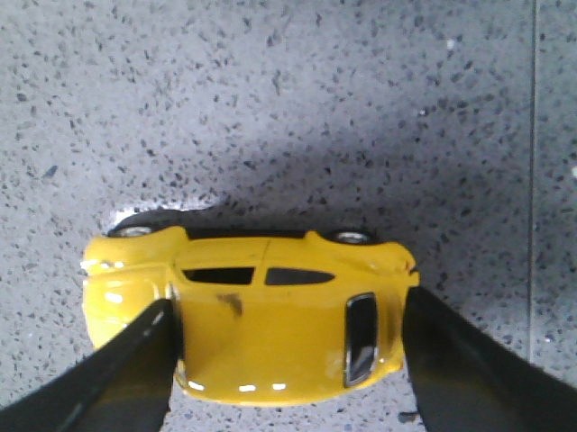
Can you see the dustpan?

no

Any beetle in view?

yes

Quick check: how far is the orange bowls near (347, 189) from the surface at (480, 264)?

I can't tell, because I don't see any orange bowls.

